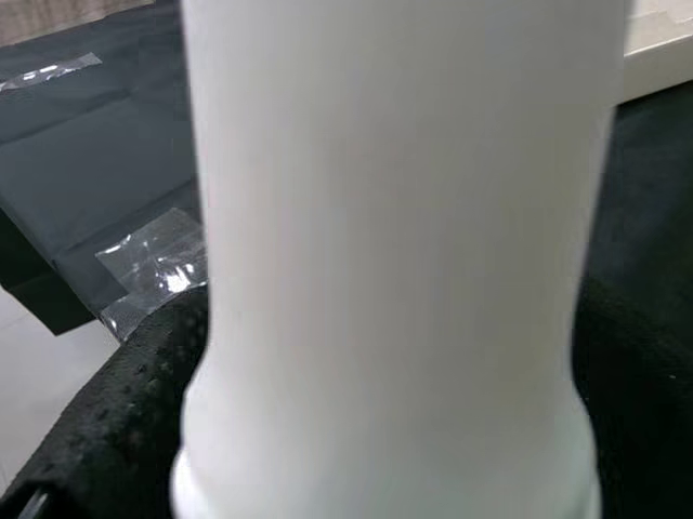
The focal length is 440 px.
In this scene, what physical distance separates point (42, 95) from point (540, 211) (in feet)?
1.763

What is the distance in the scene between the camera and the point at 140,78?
445mm

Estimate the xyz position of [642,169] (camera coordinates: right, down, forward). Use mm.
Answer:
(156, -49, 237)

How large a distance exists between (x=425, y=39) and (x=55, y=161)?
372 mm

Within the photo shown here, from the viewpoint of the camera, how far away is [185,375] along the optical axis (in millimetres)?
66

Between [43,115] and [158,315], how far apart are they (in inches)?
17.43

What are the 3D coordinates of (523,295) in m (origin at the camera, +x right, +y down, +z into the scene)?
(0.024, 0.005, 0.061)

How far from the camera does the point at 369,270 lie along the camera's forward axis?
5.5 centimetres

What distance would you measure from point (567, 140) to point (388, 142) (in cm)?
2.9

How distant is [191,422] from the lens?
0.208 feet

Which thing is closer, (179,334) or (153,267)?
(179,334)

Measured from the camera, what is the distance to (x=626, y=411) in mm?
63

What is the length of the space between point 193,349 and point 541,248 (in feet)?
0.179

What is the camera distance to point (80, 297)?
226 mm

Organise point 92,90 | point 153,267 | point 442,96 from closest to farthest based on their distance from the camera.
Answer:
point 442,96 < point 153,267 < point 92,90

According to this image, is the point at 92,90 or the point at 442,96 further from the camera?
the point at 92,90

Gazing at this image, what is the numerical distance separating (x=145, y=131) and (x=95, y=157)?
0.141 ft

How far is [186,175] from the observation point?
0.292 metres

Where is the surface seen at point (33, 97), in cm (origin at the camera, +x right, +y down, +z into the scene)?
(-32.5, -16.5, 44.6)

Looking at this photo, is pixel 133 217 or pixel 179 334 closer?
pixel 179 334

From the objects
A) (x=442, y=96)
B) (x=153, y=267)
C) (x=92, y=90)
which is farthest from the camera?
(x=92, y=90)

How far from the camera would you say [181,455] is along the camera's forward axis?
6.2 cm

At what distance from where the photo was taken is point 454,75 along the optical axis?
4.9 centimetres
